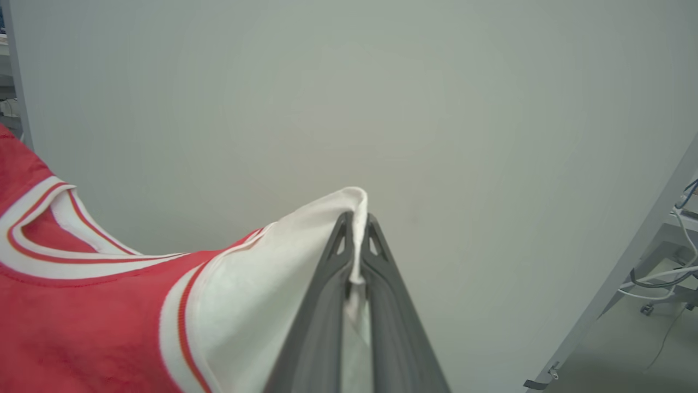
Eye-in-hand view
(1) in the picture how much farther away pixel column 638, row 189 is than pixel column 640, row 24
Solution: Around 0.052 m.
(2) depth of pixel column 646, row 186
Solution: Around 0.331 m.
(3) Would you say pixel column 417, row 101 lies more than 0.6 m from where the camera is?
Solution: Nope.
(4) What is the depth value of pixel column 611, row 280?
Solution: Around 0.370 m.
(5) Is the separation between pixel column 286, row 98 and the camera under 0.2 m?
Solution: Nope.
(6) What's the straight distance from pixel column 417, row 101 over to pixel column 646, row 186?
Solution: Around 0.319 m.
